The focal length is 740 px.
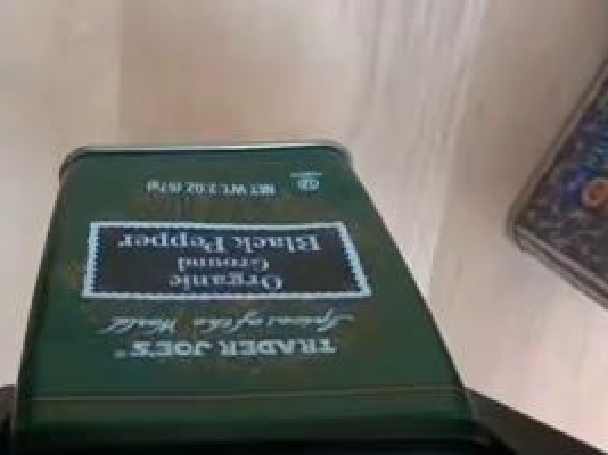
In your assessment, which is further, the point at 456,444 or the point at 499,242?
the point at 499,242

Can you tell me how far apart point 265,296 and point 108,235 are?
0.028 meters

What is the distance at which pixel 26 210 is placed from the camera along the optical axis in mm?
195

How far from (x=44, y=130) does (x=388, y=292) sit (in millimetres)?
119

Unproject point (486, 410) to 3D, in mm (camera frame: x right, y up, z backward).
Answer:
(23, -23, -98)

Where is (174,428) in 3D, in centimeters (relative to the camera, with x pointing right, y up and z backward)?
(-1.5, -2.3, -8.3)

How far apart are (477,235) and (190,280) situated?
142mm

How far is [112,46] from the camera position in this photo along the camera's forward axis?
0.608 ft

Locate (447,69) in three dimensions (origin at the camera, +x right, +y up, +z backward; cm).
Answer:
(3.6, 4.1, -20.9)

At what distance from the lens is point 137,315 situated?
0.322ft

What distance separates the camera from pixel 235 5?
0.190 m

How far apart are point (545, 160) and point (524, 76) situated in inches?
0.97

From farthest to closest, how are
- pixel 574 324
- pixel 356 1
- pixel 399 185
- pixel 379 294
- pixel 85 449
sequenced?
pixel 574 324 → pixel 399 185 → pixel 356 1 → pixel 379 294 → pixel 85 449

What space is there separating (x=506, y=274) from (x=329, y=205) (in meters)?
0.127

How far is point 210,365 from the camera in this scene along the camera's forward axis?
0.091 metres

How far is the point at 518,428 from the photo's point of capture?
0.305ft

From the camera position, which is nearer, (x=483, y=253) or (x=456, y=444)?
(x=456, y=444)

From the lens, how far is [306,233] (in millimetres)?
119

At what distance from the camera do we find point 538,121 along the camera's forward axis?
0.221 metres

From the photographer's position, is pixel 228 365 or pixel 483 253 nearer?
pixel 228 365

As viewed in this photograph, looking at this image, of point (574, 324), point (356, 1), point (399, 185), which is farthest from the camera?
point (574, 324)

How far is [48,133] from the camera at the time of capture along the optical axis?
0.619 ft
